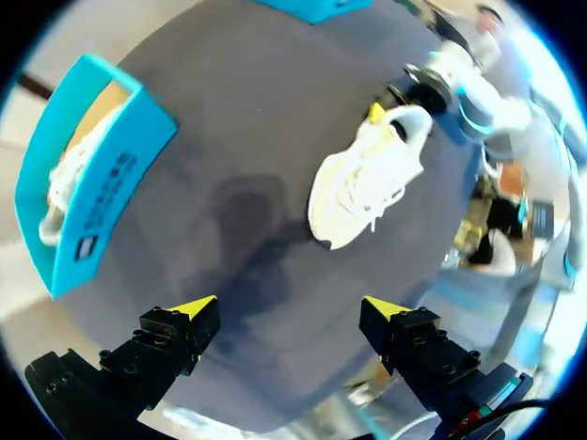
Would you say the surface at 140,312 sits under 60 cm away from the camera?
Yep
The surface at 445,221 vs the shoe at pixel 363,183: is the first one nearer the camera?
Nope
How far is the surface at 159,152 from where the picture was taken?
27.1 cm
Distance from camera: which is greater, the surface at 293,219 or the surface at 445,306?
The surface at 445,306
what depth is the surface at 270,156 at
31.3 cm
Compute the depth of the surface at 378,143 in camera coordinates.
26.7 cm
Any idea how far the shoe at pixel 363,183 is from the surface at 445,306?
67.3 cm
